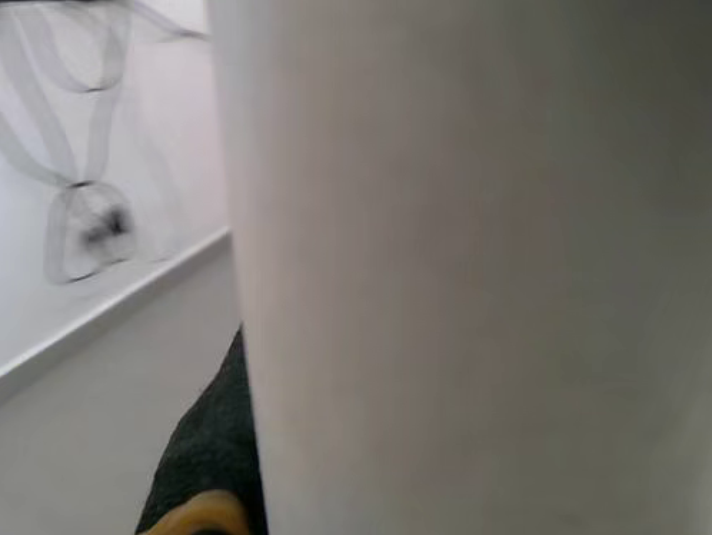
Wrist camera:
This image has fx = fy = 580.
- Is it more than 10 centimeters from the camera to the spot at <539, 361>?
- No.
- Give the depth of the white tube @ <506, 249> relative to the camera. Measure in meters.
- 0.049 meters.
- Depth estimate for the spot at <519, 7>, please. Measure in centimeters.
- 4.4 centimeters.
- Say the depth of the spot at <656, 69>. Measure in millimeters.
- 45 millimeters.
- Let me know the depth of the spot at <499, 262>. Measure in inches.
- 1.9 inches.
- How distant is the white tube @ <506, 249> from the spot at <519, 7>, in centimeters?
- 2.0 centimeters.
